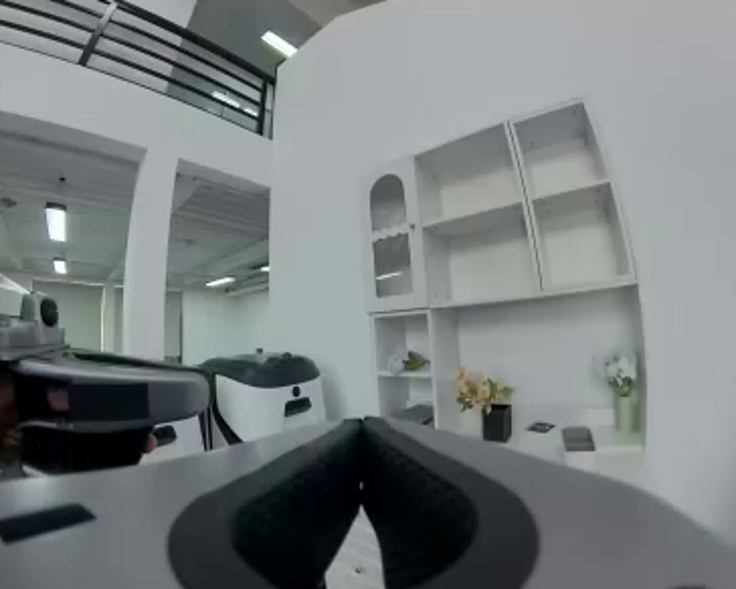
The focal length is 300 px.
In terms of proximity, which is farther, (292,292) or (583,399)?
(292,292)

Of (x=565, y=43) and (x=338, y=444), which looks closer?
(x=338, y=444)

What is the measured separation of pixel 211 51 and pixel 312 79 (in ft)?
4.06

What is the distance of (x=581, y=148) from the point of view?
100.0cm

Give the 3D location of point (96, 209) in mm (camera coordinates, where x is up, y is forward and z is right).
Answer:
(865, 2549, -2938)

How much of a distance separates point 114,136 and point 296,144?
1303 mm

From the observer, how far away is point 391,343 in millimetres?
1375

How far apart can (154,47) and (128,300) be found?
7.725 ft

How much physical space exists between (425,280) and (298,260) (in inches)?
45.77

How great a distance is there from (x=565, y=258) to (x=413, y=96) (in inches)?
46.37

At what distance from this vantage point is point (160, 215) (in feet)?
5.61

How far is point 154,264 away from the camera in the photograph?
5.468ft

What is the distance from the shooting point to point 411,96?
1.50 meters

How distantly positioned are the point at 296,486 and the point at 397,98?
191.7 centimetres

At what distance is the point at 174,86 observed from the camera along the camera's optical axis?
2.08 meters

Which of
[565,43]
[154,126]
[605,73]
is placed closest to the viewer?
[605,73]

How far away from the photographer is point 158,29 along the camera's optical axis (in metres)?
1.91

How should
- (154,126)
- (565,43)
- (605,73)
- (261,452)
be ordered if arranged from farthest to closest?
(154,126)
(565,43)
(605,73)
(261,452)

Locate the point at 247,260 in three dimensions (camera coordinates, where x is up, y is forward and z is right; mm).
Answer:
(577, 5021, -2078)

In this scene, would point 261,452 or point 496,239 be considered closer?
point 261,452

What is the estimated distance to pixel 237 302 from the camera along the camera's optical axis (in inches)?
235.59

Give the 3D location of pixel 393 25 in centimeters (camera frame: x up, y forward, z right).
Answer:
(180.5, 161.3, 17.9)

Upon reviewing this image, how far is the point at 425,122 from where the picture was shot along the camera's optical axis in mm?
1443
